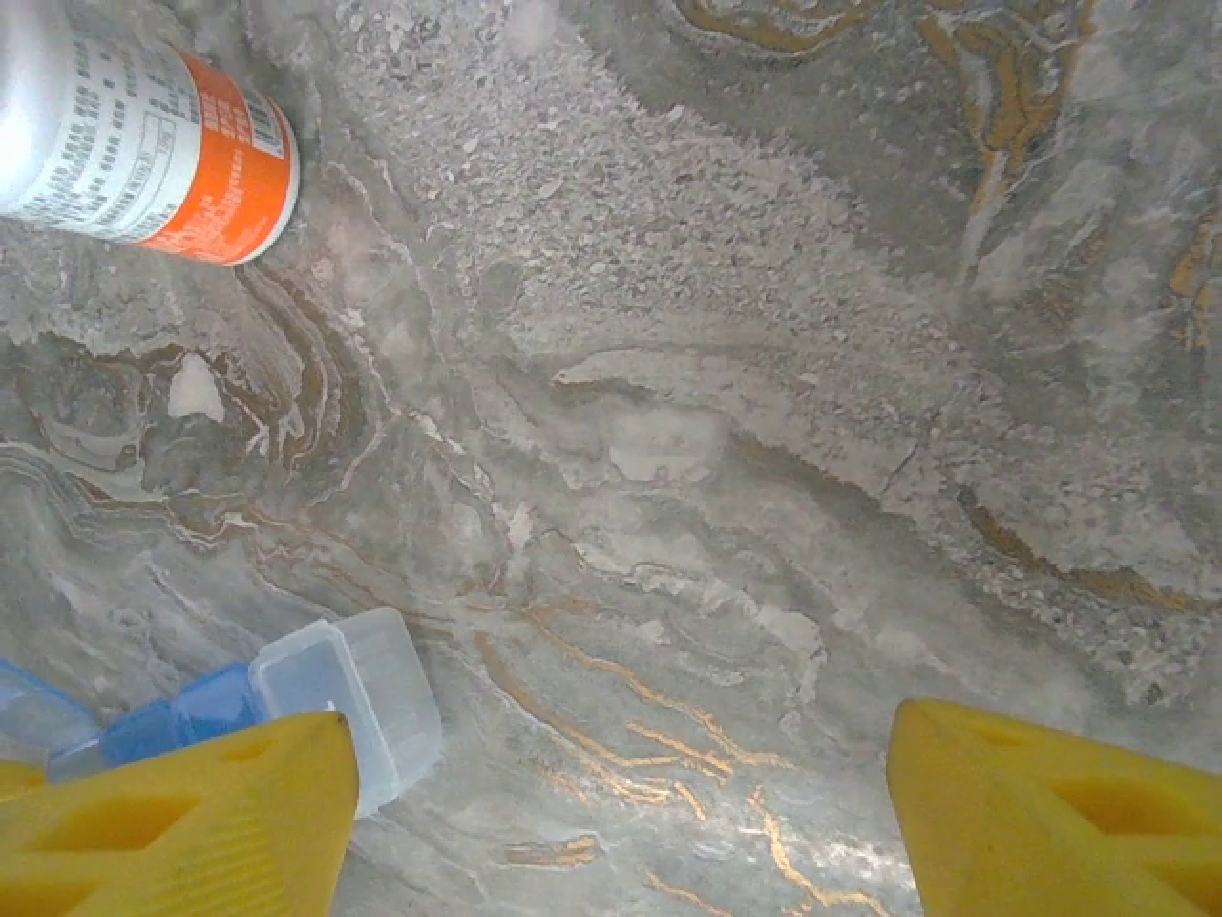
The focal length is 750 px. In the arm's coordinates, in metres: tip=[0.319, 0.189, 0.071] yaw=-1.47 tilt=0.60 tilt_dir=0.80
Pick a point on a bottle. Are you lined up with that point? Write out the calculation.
Bottle: pixel (144, 144)
Spot straight below the gripper: (736, 643)
Offset right in the picture ~ -0.104 m
Offset up in the picture ~ 0.099 m
Picture right, in the arm's axes = (cos(yaw), sin(yaw)) = (cos(-1.47), sin(-1.47)) = (0.101, -0.995)
Picture up, in the arm's axes = (-sin(yaw), cos(yaw)) = (0.995, 0.101)
Move = offset right * picture right + offset up * picture up = -0.104 * (0.101, -0.995) + 0.099 * (0.995, 0.101) = (0.088, 0.113) m
Target = tip + move = (0.319, 0.189) + (0.088, 0.113) = (0.407, 0.302) m
Length of the move = sqrt(0.088**2 + 0.113**2) = 0.143 m
Lined up (within 0.02 m)? 0.143 >= 0.02, so no
